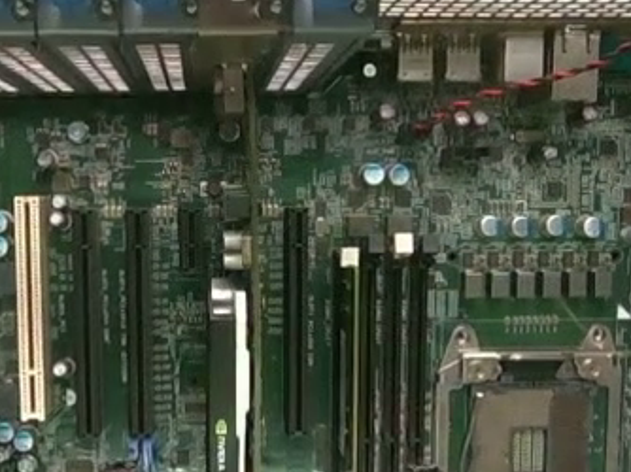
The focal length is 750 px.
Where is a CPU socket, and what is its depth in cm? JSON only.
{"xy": [529, 440], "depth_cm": 30.1}
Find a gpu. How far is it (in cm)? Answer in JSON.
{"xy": [227, 423], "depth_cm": 22.6}
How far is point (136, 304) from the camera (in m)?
0.292
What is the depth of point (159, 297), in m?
0.294
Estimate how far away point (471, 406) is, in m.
0.299
